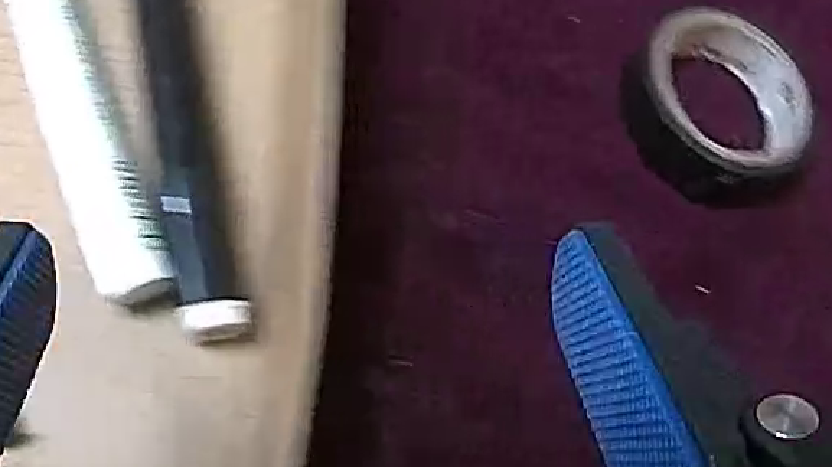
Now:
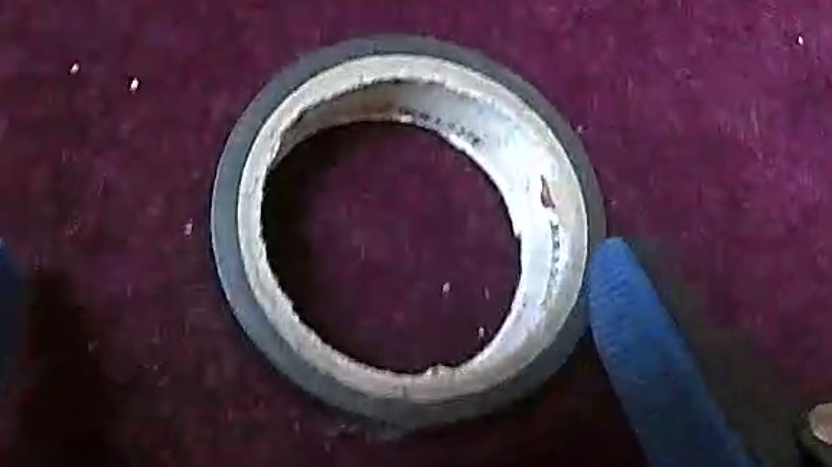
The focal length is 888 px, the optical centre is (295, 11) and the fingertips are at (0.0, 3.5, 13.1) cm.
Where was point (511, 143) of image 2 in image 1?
[769, 66]
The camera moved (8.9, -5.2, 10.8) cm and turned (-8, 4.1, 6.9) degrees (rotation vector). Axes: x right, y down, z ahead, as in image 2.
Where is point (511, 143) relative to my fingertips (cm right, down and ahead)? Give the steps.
Same point in image 1: (769, 66)
Lens distortion: significant, but it mostly cancels in the depth
With the camera's turn undone = (769, 66) rotated by (8, -4.1, -6.9) degrees = (688, -110)
Disparity in y = -110 - 143 = -253 px
Pixels from centre = -110 - 11 = -121 px
Depth = (focal length * move down - pixels from centre * move ahead) / disparity = (888 * (-5.2) - (-121) * 10.8) / (-253) = (-4617.6 - (-1306.8)) / (-253) = -3310.8 / (-253) = 13.1 cm
Right of the camera = (x - centre x) * depth / focal length = (511 - 295) * 13.1 / 888 = 3.2 cm
Down from the camera = (y - centre y) * depth / focal length = (143 - 11) * 13.1 / 888 = 1.9 cm
From the fingertips = (right, down, depth) - fingertips = (3.2, 1.9, 13.1) - (0.0, 3.5, 13.1) = (3.2, -1.6, 0.0) cm
Between the fingers? maybe
